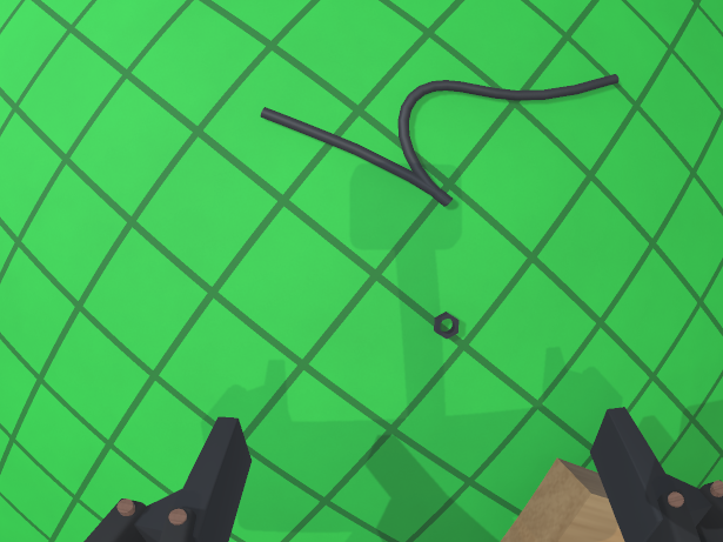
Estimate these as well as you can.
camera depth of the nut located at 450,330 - 19 cm
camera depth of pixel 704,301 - 20 cm
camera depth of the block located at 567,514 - 17 cm
